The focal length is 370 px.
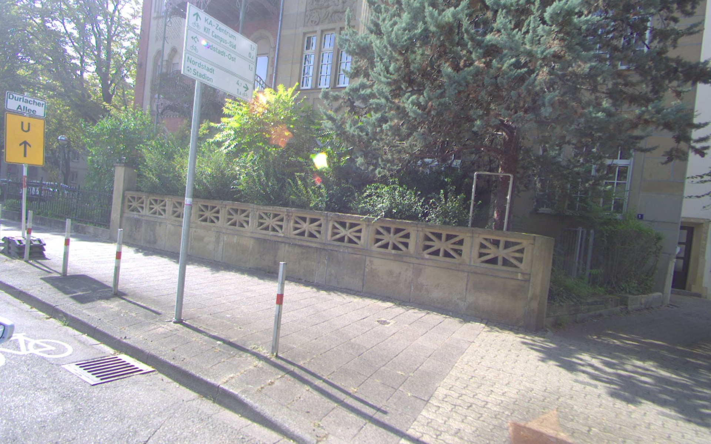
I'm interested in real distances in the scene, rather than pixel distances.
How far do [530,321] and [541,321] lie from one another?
0.17m

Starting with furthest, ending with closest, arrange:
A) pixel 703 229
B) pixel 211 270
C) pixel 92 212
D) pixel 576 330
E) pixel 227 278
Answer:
pixel 703 229
pixel 92 212
pixel 211 270
pixel 227 278
pixel 576 330

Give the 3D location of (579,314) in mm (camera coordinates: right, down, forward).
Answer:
(3949, 1415, 6484)

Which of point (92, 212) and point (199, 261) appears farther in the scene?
point (92, 212)

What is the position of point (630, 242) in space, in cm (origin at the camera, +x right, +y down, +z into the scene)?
(634, 24, 850)

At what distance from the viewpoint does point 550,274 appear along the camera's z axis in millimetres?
5547

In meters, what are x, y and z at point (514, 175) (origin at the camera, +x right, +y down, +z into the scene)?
(2.82, -0.98, 6.55)

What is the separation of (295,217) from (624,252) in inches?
298

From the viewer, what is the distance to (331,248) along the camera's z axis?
7.09 m

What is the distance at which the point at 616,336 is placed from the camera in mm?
5765

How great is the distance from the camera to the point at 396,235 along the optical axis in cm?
684

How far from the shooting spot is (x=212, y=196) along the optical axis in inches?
341

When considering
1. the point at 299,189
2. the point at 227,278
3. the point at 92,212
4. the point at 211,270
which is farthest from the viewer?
the point at 92,212

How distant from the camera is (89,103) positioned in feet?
72.6

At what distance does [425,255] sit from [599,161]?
3672 millimetres

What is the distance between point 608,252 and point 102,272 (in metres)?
11.0

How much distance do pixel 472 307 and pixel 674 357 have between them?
266 centimetres

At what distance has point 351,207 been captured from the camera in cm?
764

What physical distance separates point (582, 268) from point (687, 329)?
2076 mm

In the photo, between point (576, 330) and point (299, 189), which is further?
point (299, 189)

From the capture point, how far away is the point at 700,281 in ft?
45.3

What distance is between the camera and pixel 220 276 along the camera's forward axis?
7128mm

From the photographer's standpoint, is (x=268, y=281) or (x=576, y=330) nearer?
(x=576, y=330)
